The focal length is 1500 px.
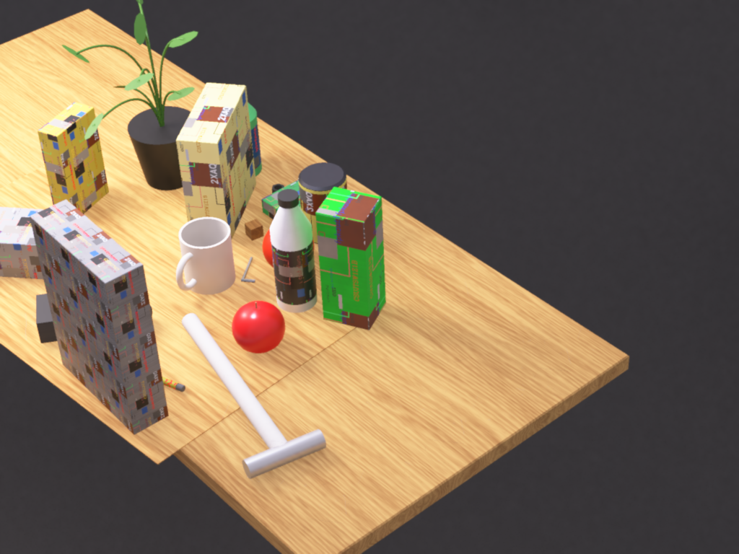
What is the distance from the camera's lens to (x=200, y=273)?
7.321ft

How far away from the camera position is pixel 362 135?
420.4cm

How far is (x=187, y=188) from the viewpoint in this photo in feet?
7.53

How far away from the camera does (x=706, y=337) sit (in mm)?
3488

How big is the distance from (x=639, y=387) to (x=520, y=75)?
135.5cm

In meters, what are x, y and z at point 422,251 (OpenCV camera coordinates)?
(0.082, -0.040, 2.321)

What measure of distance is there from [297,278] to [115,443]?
125.9 centimetres

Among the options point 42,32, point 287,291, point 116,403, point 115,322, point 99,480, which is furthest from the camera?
point 99,480

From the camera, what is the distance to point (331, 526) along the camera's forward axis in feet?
6.20

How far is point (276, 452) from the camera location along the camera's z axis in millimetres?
1957

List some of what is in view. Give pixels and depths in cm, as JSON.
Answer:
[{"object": "mug", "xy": [206, 257], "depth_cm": 221.1}, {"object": "box", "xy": [351, 257], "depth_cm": 210.4}]

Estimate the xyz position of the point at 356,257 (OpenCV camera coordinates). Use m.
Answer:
(-0.019, -0.028, 2.100)

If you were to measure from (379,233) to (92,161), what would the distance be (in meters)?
0.55

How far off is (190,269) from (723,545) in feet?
4.45

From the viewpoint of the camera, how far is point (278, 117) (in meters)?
4.29

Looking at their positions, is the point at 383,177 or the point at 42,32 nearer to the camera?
the point at 42,32

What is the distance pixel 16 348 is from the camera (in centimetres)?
217.6
